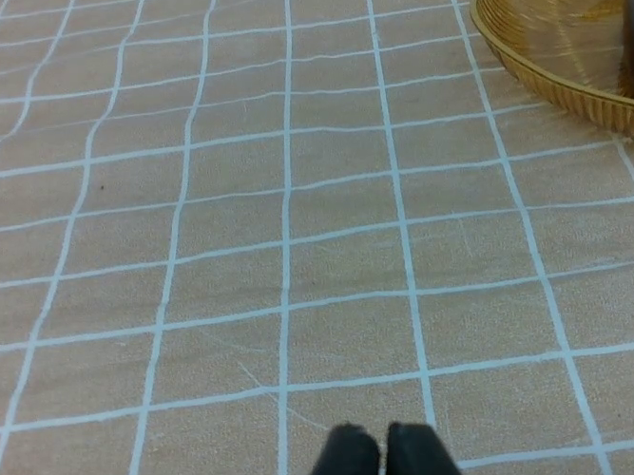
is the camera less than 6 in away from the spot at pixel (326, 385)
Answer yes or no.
no
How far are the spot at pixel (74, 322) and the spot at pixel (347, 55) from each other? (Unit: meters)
0.215
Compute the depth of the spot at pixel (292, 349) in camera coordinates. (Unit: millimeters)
301
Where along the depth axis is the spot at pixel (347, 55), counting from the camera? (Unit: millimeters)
465
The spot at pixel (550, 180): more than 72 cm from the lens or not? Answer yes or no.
no
